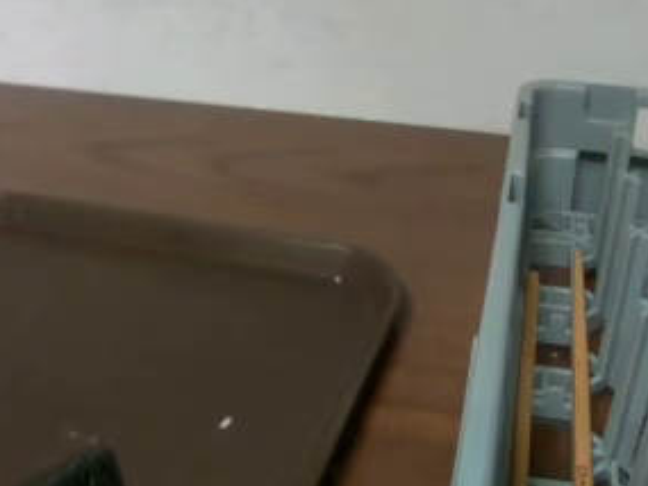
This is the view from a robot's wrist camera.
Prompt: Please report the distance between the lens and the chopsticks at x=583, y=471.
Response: About 27 cm.

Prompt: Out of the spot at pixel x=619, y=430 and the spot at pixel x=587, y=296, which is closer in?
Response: The spot at pixel x=619, y=430.

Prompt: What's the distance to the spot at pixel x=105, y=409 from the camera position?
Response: About 35 cm.

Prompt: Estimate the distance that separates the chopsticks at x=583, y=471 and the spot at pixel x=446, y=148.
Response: About 35 cm.

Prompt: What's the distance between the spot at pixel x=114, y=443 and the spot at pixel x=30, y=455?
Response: About 3 cm.

